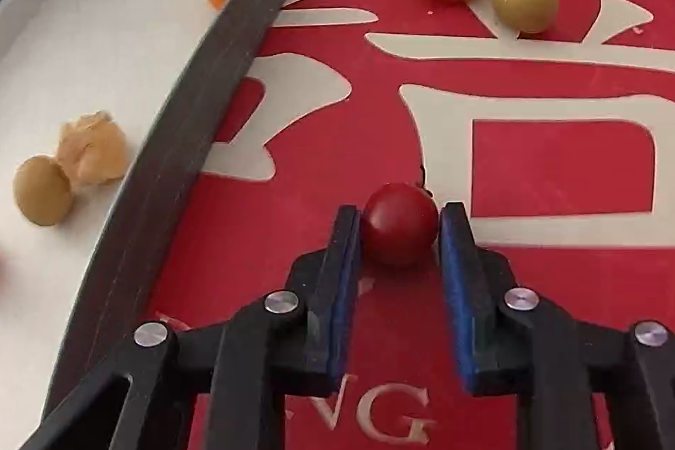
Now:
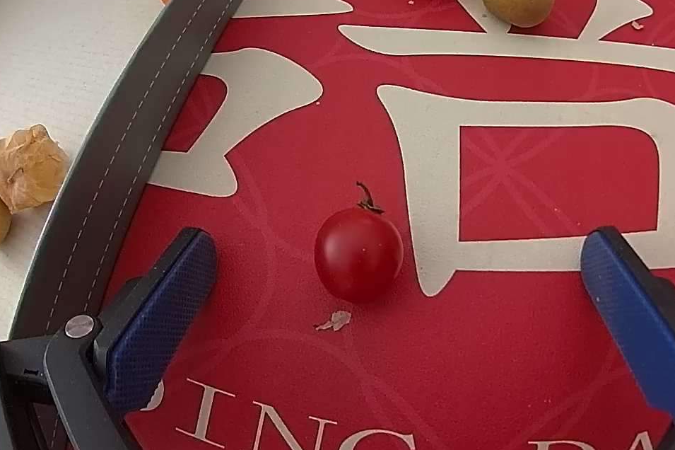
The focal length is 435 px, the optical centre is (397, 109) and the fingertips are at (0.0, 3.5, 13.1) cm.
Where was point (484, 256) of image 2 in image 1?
[493, 232]
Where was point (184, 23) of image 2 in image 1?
[234, 28]
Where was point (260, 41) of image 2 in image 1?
[295, 47]
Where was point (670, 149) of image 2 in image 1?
[666, 141]
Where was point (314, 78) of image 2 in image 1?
[344, 79]
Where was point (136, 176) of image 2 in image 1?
[192, 162]
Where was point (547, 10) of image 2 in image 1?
[553, 18]
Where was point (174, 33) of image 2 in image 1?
[226, 36]
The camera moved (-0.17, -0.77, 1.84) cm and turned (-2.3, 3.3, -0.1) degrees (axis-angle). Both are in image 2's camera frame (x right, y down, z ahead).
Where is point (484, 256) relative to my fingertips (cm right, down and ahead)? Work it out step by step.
Match in image 1: (493, 232)
Lens distortion: small
Without the rotation = (493, 232) rotated by (2.3, -3.3, 0.1) degrees = (466, 212)
Disparity in y = 212 - 256 = -44 px
Pixels from centre = 212 - 109 = 103 px
Depth = (focal length * move down - pixels from centre * move ahead) / disparity = (435 * (-0.77) - 103 * 1.84) / (-44) = (-334.95 - 189.52) / (-44) = -524.47 / (-44) = 11.9 cm
Right of the camera ≈ 2.5 cm
Down from the camera ≈ 4.3 cm
Offset = (right, down, depth) - fingertips = (2.5, 4.3, 11.9) - (0.0, 3.5, 13.1) = (2.5, 0.8, -1.2) cm
Is that point where the fingertips would close? maybe
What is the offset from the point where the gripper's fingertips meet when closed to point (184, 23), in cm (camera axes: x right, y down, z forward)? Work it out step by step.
Match in image 1: (234, 28)
Lens distortion: too large to triangulate
Depth by eye ≈ 13.1 cm
Right of the camera ≈ -7.1 cm
Down from the camera ≈ -2.9 cm
Offset = (right, down, depth) - fingertips = (-7.1, -2.9, 13.1) - (0.0, 3.5, 13.1) = (-7.1, -6.4, 0.0) cm
Is that point where the fingertips would close? no
